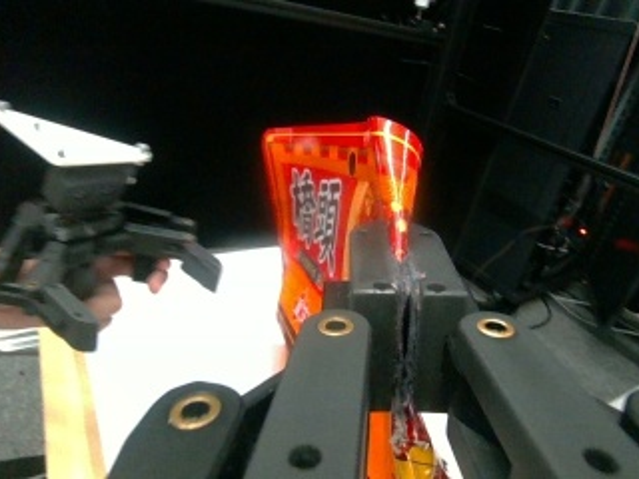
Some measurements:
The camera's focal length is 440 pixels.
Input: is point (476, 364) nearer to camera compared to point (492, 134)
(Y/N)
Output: Y
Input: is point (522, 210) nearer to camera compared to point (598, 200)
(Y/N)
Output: Y
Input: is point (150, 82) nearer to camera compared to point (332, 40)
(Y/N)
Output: Y
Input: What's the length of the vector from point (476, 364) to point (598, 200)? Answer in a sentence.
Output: My estimate is 219 centimeters.
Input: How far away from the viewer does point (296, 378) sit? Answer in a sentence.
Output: It's 6 centimeters away.
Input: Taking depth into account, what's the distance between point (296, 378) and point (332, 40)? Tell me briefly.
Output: Approximately 138 centimeters.
